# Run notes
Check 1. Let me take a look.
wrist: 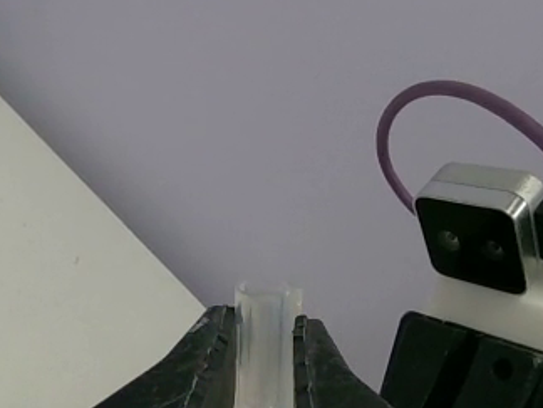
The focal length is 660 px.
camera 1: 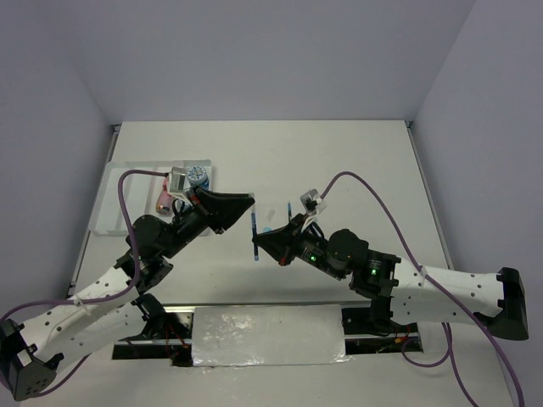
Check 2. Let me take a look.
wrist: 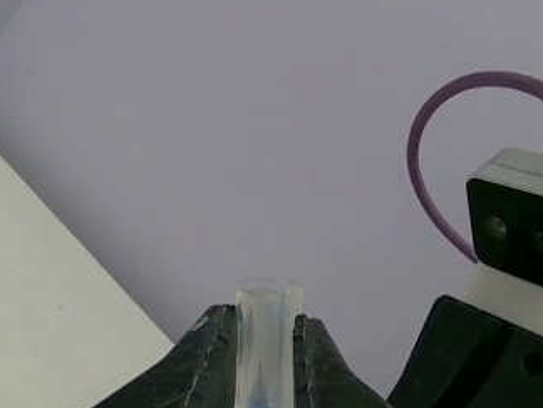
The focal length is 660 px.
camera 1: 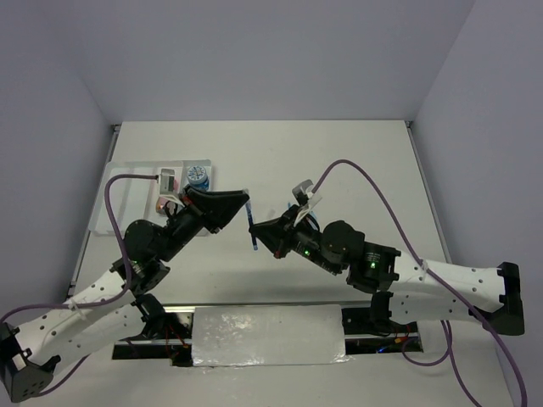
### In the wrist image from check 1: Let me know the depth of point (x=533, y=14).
It's roughly 26.7 inches from the lens.

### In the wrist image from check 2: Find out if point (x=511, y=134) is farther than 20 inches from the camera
yep

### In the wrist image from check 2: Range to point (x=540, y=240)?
The depth is 8.7 inches.

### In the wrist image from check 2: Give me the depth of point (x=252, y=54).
Somewhere near 31.6 inches.

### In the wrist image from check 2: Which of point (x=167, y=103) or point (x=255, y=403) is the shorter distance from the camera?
Point (x=255, y=403).

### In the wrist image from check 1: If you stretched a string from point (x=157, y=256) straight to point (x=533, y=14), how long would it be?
20.9 inches

